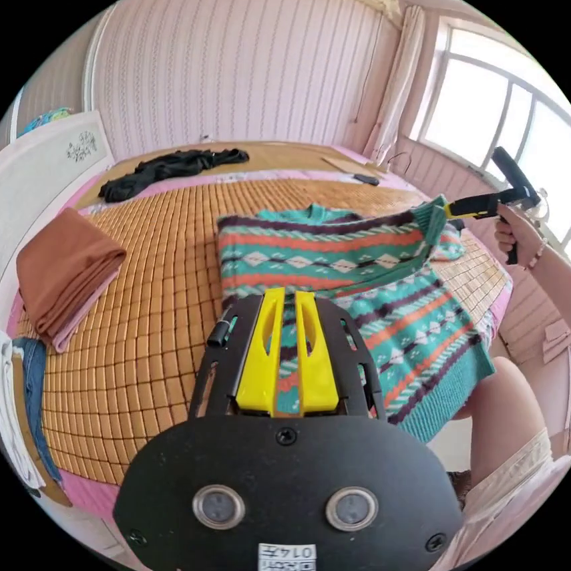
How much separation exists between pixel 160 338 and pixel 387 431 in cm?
35.2

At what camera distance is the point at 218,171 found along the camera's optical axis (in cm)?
84.4

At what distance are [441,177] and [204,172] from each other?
7.241ft

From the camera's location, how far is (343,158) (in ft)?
4.668

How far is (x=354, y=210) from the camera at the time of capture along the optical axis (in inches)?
27.76

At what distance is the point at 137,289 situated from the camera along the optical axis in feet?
1.114

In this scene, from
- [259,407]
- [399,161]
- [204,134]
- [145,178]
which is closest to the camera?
[259,407]

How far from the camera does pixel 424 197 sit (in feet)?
3.793

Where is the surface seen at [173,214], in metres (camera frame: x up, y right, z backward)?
(0.233, -0.369, -0.535)

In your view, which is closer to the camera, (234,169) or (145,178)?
(145,178)

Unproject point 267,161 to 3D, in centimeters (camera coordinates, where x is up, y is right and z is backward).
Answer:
(77.5, -11.9, -103.5)

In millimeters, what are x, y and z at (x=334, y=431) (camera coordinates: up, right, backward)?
(-44, 15, -46)

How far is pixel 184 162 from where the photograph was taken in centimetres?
80.5

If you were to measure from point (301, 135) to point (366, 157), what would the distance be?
86.2 cm

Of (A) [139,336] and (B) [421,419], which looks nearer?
(B) [421,419]

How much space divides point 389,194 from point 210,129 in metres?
1.677

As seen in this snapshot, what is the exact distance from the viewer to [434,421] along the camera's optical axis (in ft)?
0.678

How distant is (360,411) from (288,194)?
782mm

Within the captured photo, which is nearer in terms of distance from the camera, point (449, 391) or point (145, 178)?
point (449, 391)

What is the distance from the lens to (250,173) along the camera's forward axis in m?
0.848

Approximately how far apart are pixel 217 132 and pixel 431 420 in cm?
226.0

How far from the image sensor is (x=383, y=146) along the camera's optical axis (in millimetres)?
1677

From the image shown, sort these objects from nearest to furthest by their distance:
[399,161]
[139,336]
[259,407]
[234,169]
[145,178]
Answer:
[259,407], [139,336], [145,178], [234,169], [399,161]
